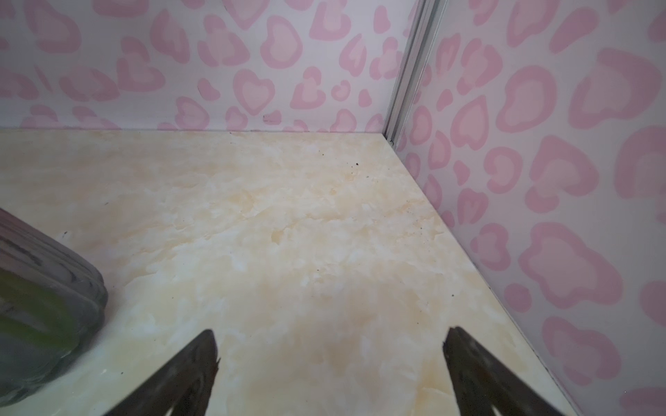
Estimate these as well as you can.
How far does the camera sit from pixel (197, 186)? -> 32.8 centimeters.
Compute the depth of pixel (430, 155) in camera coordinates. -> 43.5 centimeters.
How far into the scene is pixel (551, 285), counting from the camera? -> 26.4 centimeters.
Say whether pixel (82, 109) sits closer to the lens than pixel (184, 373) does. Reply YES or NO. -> NO.
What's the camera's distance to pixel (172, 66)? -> 38.1 centimeters.
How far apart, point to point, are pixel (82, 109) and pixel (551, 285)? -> 71.9 centimeters.
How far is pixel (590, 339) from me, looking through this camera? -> 23.4 centimeters.
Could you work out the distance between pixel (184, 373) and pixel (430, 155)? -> 45.4 centimeters.
